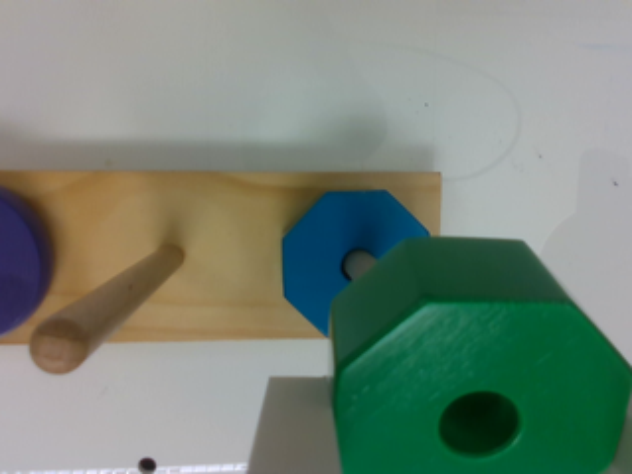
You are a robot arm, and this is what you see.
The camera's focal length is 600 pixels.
In this image, the depth of the surface at (409, 174) is roughly 30.8 centimetres.
The surface at (362, 269) lies at roughly 25.5 centimetres from the camera.
The camera is separated from the surface at (22, 376) by 32.2 centimetres.
distance from the surface at (362, 269) to the surface at (158, 384) is roughly 14.3 centimetres
